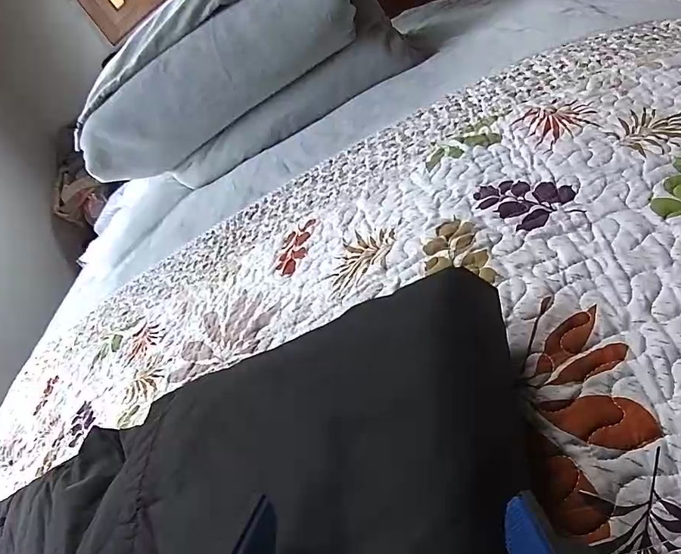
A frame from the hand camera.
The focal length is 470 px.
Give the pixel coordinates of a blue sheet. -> 511,17
